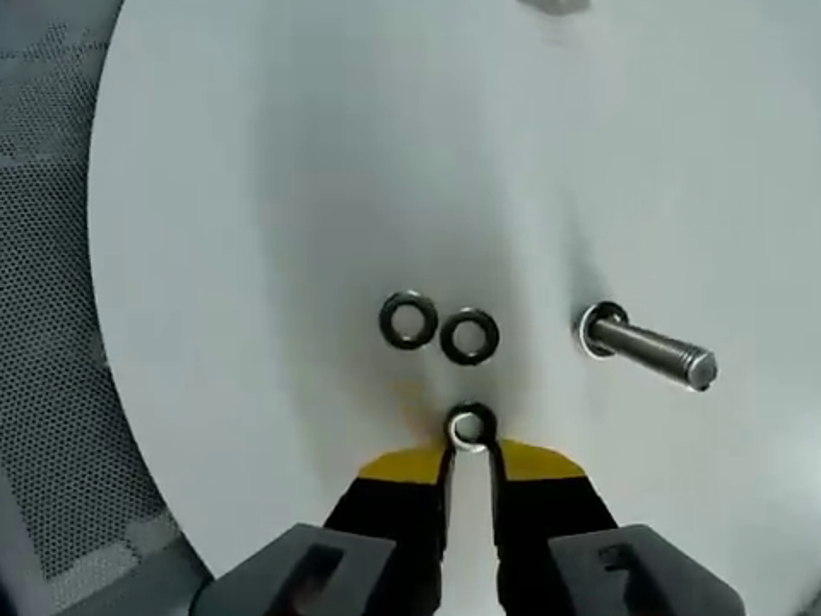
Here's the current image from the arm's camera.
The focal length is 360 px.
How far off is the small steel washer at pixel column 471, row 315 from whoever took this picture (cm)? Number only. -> 11.7
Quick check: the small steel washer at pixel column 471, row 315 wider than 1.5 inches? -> nope
